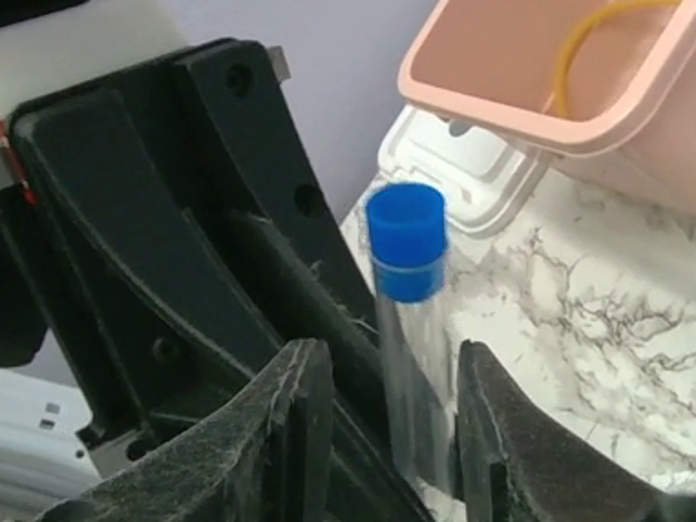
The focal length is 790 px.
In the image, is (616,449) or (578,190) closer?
(616,449)

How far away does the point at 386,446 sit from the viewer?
17.5 cm

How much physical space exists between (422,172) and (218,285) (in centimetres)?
51.7

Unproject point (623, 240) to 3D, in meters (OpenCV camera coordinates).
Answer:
(0.173, -0.013, 0.483)

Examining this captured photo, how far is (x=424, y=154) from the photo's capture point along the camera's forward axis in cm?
68.8

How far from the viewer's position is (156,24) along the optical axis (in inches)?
7.94

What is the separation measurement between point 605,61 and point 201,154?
0.42 meters

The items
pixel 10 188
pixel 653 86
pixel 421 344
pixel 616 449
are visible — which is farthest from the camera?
pixel 616 449

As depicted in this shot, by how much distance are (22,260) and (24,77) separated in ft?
0.14

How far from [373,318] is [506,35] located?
382 millimetres

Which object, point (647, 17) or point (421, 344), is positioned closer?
point (421, 344)

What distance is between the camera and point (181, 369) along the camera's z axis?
7.76 inches

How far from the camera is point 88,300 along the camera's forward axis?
0.609ft

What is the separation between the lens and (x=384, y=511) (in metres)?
0.16

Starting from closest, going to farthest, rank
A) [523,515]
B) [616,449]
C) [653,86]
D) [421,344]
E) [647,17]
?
[523,515], [421,344], [653,86], [616,449], [647,17]

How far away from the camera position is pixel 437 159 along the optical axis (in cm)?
66.6

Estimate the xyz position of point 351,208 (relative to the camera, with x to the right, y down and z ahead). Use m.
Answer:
(0.006, -0.054, 0.821)

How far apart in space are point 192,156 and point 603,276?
1.151ft

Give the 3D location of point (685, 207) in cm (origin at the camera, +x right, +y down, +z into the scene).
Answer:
(17.3, -2.7, 39.0)

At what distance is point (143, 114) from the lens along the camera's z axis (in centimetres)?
18.9

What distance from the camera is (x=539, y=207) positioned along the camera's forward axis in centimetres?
56.0

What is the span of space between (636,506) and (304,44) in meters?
0.71
